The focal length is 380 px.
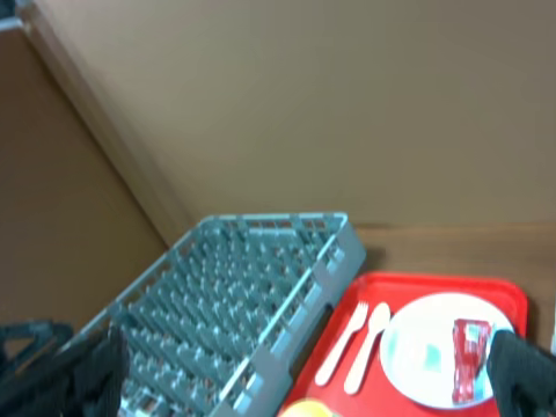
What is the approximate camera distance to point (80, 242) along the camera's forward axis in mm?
1002

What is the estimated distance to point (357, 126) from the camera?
0.715 metres

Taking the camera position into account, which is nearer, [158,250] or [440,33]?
[440,33]

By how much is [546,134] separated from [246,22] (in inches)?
21.62

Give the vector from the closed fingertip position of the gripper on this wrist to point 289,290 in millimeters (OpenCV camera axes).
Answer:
(17, 132, 676)

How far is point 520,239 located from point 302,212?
48.7 cm

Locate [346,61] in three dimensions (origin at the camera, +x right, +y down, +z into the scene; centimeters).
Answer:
(12.1, -25.5, 64.4)

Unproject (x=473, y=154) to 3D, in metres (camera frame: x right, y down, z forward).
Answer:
(0.338, -0.093, 0.623)

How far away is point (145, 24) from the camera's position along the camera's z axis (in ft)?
2.752

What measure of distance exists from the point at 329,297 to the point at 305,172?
0.304 meters

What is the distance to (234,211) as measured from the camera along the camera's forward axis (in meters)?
1.096

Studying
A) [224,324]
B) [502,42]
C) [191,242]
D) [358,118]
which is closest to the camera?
[502,42]

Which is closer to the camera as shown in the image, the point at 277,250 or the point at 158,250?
the point at 277,250

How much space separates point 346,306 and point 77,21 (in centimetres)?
92.4

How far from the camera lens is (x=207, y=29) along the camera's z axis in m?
0.759

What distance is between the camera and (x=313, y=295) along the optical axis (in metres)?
0.652

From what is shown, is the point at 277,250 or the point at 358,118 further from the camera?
the point at 277,250

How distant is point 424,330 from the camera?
0.553m

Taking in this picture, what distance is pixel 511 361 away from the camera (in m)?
0.081

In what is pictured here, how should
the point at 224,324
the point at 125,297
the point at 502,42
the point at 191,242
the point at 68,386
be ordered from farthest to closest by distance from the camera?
the point at 191,242
the point at 125,297
the point at 224,324
the point at 502,42
the point at 68,386

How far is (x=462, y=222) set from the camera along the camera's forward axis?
0.717 m

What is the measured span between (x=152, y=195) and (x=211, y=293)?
0.430 m

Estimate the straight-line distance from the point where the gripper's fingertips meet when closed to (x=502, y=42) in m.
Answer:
0.581

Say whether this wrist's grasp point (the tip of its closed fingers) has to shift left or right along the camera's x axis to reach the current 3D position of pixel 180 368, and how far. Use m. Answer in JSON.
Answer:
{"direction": "left", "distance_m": 0.189}

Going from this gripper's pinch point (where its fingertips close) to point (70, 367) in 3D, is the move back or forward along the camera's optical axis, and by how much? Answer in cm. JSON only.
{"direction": "back", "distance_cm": 1.9}

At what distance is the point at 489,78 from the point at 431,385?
45.1cm

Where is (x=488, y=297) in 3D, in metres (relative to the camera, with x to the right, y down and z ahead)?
(0.324, 0.137, 0.553)
